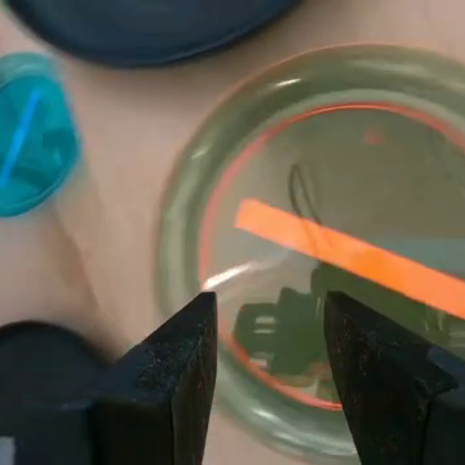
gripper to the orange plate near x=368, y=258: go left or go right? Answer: right
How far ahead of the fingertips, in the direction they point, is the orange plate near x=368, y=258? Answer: 2.1in
